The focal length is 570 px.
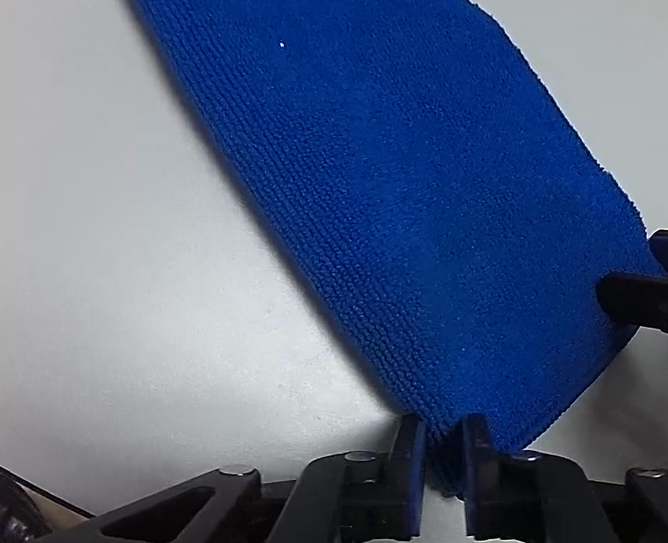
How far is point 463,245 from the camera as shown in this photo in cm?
18.4

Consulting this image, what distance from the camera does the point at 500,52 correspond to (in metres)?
0.21

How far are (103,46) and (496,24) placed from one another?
155 mm

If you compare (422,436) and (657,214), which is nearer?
(422,436)

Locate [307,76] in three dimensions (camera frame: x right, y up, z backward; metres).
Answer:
(-0.010, 0.064, -0.183)

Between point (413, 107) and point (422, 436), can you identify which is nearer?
point (422, 436)

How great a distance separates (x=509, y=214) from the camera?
193 millimetres

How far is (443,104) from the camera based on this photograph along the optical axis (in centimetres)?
19.6

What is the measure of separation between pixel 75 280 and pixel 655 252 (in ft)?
0.70

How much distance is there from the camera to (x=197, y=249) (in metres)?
0.17

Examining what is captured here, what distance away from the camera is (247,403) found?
16.0 centimetres

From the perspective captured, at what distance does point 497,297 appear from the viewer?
18.3 centimetres

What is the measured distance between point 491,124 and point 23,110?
0.17 m

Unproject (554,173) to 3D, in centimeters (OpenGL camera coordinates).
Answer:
(8.2, 3.8, -20.3)

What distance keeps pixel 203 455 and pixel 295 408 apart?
0.099ft

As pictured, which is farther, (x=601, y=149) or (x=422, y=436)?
(x=601, y=149)

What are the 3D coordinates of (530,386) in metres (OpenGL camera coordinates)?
(0.064, -0.038, -0.177)

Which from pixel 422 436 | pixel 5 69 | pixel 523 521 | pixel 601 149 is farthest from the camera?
pixel 601 149

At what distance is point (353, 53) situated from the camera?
0.19 m

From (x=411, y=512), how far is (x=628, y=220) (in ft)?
0.55

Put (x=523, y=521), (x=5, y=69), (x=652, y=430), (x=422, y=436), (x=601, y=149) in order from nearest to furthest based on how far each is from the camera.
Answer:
1. (x=523, y=521)
2. (x=422, y=436)
3. (x=5, y=69)
4. (x=652, y=430)
5. (x=601, y=149)

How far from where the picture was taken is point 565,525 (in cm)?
7.2

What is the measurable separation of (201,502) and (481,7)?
8.73 inches
